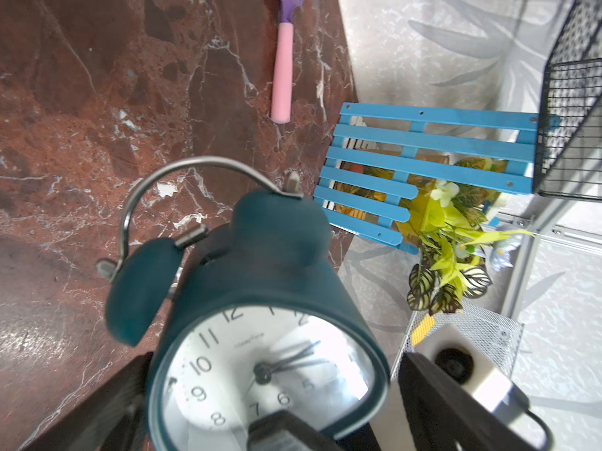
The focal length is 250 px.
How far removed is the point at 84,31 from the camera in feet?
0.527

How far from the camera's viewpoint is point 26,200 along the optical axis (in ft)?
0.517

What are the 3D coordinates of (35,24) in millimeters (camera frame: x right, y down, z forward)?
(-165, -116, 140)

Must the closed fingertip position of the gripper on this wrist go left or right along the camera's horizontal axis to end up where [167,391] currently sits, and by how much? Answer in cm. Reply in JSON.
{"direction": "left", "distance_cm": 3.4}

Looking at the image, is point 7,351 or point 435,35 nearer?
point 7,351

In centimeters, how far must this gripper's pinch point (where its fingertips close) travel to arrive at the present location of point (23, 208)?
20.3

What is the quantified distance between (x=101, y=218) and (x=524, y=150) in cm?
48.4

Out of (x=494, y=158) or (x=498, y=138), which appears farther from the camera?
(x=498, y=138)

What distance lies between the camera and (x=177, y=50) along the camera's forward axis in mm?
215

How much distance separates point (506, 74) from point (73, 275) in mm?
621

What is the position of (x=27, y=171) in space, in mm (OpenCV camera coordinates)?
(-186, -35, 154)

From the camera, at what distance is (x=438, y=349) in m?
0.153

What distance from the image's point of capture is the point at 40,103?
151mm

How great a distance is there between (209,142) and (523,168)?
39.5 centimetres

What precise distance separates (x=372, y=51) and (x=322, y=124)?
0.537ft

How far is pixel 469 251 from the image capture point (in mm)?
429

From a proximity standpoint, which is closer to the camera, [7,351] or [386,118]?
[7,351]

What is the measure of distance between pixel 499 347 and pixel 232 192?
1.926 ft

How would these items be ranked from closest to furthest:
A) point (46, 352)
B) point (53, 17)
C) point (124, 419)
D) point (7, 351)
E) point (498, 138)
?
point (124, 419)
point (53, 17)
point (7, 351)
point (46, 352)
point (498, 138)

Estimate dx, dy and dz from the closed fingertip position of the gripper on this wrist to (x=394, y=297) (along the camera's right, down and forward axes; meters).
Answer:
(0.263, 0.135, 0.635)

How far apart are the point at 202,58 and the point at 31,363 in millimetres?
288

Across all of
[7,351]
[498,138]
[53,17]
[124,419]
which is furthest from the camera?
[498,138]

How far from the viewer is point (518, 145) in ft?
1.168

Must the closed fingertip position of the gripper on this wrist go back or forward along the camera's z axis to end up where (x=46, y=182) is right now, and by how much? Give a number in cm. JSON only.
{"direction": "forward", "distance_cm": 6.9}

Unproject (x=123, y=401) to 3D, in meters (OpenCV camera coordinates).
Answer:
(-0.055, 0.051, 0.073)

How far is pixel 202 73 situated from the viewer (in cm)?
24.0

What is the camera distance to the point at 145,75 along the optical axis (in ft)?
0.652
